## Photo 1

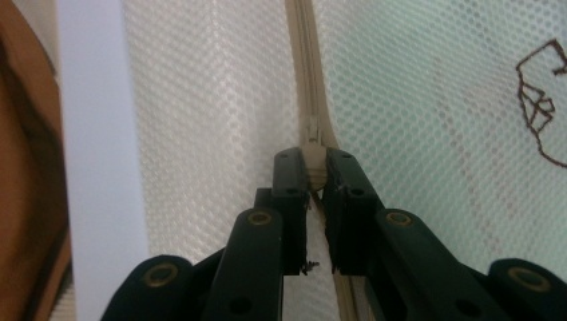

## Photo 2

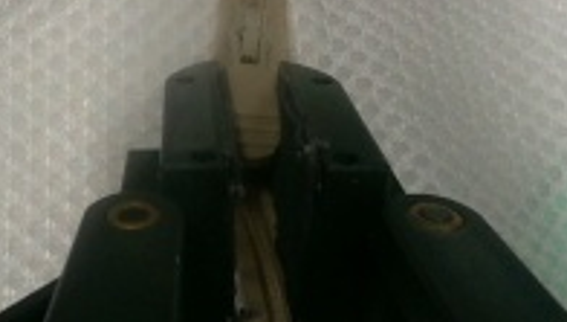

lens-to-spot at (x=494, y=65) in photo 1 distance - 6 inches
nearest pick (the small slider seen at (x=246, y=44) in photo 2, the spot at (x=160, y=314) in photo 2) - the spot at (x=160, y=314) in photo 2
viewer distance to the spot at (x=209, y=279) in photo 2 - 3 inches
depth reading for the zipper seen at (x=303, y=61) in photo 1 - 5 inches
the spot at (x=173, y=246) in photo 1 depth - 5 inches
